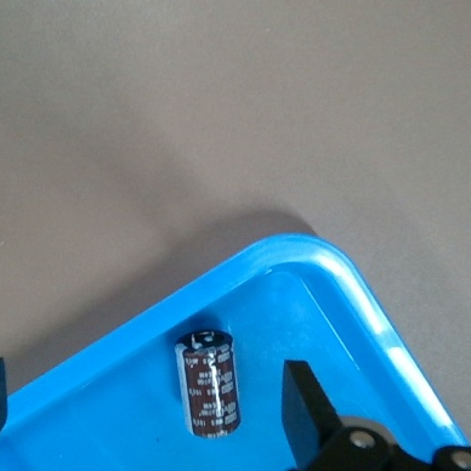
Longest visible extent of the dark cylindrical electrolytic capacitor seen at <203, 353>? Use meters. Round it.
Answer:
About 0.05 m
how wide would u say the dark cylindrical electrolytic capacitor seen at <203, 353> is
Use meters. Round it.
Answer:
About 0.03 m
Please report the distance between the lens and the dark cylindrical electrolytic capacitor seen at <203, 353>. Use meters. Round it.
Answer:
About 0.23 m
